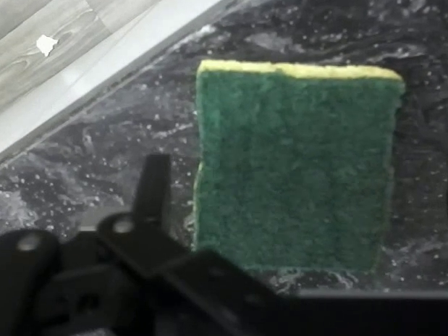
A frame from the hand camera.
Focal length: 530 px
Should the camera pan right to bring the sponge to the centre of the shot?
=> Yes.
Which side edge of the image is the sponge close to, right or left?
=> Right.
